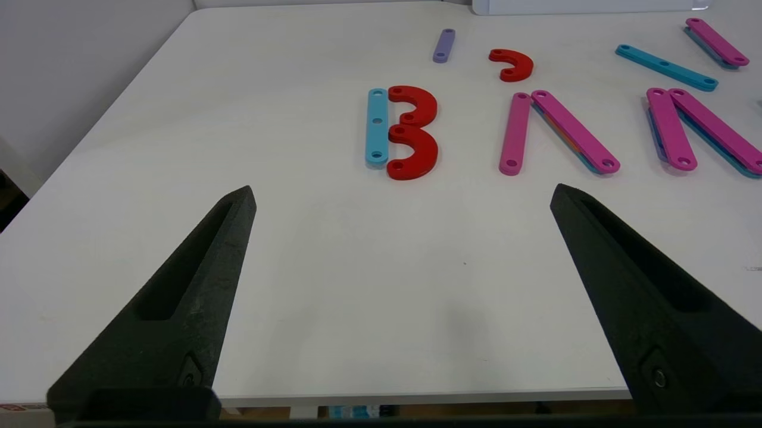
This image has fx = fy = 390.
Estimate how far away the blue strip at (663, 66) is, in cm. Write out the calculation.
Actual size: about 11.2 cm
Opposite edges: (617, 48), (715, 87)
Size in pixels = sqrt((715 - 617)^2 + (87 - 48)^2) = 105 px
Distance = focal length * actual size / size in pixels = 390 * 11.2 / 105 = 41.6 cm
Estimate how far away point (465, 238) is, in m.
0.278
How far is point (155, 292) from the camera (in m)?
0.079
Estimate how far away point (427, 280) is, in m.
0.254
